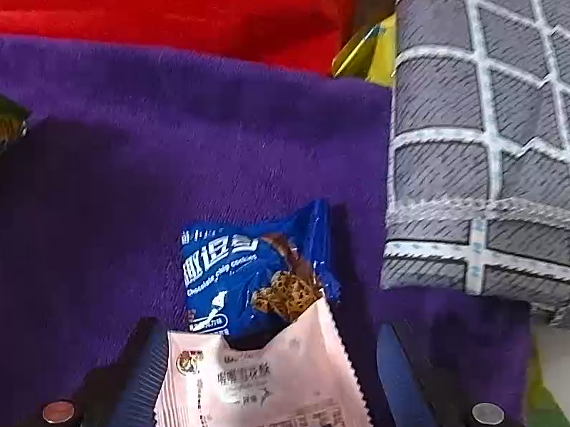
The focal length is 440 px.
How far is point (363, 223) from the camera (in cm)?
17.8
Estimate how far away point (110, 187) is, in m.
0.197
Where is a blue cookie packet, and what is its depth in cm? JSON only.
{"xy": [250, 277], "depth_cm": 16.1}
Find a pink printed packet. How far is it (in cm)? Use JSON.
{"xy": [226, 406], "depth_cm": 13.6}
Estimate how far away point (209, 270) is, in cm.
16.3
